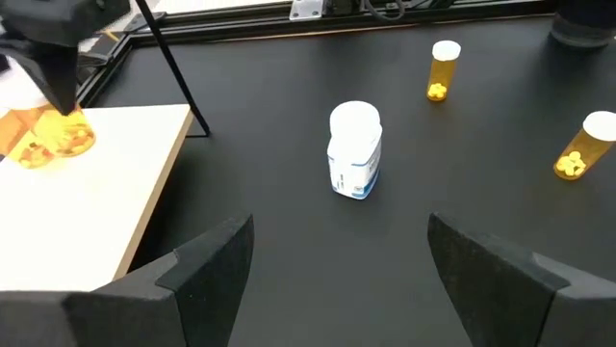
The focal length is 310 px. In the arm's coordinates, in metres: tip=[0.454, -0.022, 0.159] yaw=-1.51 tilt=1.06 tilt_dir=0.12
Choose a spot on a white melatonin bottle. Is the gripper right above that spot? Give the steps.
White melatonin bottle: at (355, 150)
Where the gripper would land: (348, 343)
Gap right in the picture ≈ 0.017 m
Gap up in the picture ≈ 0.124 m
Picture right, in the arm's axes = (cos(yaw), sin(yaw)) = (cos(-1.51), sin(-1.51)) = (0.061, -0.998)
Picture up, in the arm's axes = (-sin(yaw), cos(yaw)) = (0.998, 0.061)
Move = gap right × picture right + gap up × picture up = 0.017 × (0.061, -0.998) + 0.124 × (0.998, 0.061) = (0.125, -0.009) m
New position = tip + move = (0.454, -0.022) + (0.125, -0.009) = (0.579, -0.031) m
Length of the move = √(0.125² + (-0.009)²) = 0.125 m
Lined up (within 0.02 m)? 0.125 ≥ 0.02, so no
